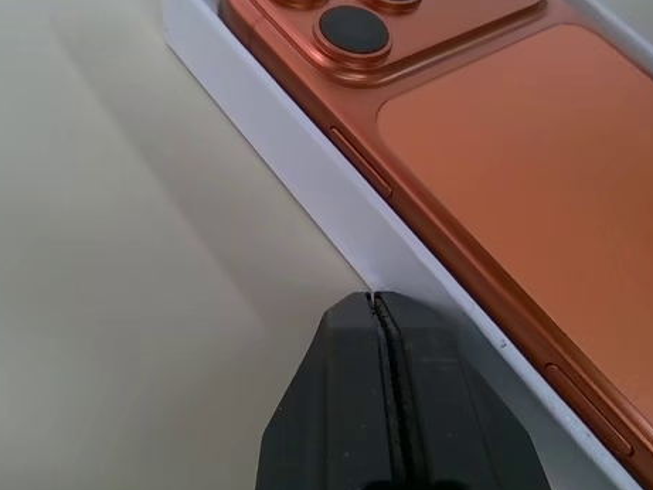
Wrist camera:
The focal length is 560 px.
Operator: How far away does point column 436, row 421 sit from the point where this was shot?
(a) 2.4in (b) 4.0in
Robot: a
Operator: Where along the depth axis is point column 459, row 33, counting from the camera?
(a) 2.5in (b) 1.4in (c) 4.5in (d) 8.2in
Robot: c
Operator: Estimate the distance that separates point column 626, row 337 and point column 43, row 254.
(a) 3.8in (b) 1.5in (c) 2.4in
Robot: a
